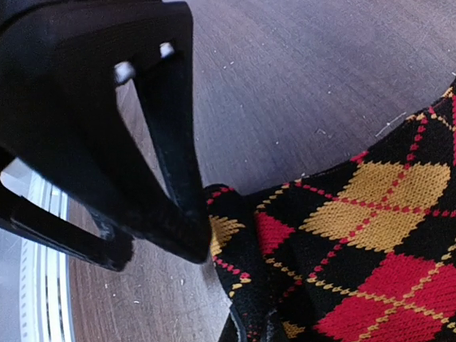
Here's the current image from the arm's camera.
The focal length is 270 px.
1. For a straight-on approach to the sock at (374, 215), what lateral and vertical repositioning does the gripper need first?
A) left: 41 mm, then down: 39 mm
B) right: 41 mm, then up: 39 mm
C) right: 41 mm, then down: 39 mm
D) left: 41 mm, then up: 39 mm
B
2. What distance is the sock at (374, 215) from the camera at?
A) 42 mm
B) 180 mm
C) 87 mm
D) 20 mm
C
